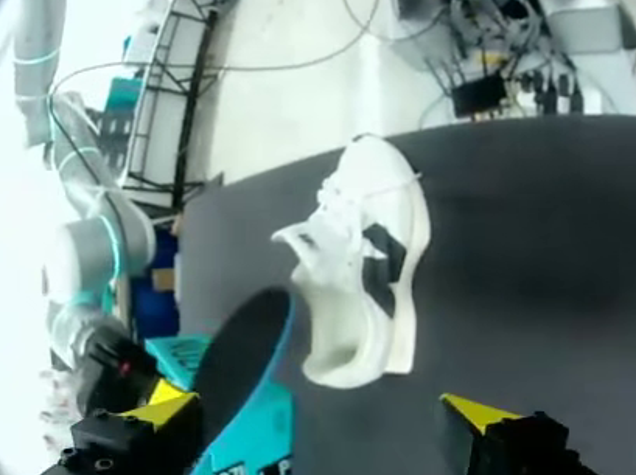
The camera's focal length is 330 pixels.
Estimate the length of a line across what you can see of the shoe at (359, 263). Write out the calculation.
True span: about 23.3 cm
Opposite edges: (337, 168), (384, 371)
Apparent span = sqrt((384 - 337)^2 + (371 - 168)^2) = 208 px
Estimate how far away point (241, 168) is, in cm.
219.5
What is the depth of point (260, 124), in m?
2.03
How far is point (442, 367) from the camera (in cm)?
34.1
